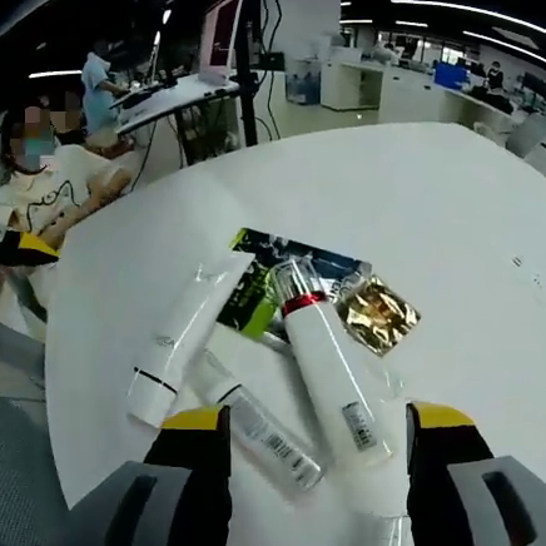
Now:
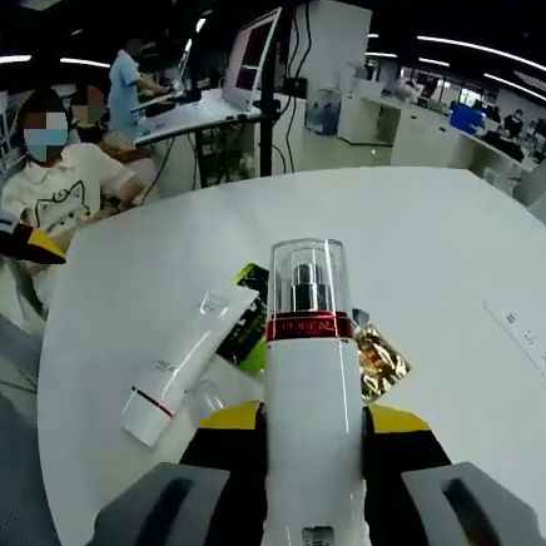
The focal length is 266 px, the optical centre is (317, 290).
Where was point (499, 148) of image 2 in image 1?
[486, 102]
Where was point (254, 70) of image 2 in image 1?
[227, 50]
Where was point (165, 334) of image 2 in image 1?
[165, 311]
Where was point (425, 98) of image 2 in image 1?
[406, 59]
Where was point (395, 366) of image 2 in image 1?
[404, 315]
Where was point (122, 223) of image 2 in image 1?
[113, 212]
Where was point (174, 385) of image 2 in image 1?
[176, 359]
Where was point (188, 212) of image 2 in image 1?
[177, 191]
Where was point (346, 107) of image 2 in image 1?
[326, 75]
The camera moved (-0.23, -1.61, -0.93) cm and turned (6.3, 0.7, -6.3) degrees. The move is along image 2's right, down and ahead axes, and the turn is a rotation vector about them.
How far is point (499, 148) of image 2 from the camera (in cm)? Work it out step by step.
Same point in image 1: (486, 102)
Lens distortion: too large to triangulate
Depth by eye ~ 164.9 cm
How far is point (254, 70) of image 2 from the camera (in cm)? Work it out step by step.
Same point in image 1: (227, 50)
Lens distortion: too large to triangulate
Depth by eye ~ 40.1 cm
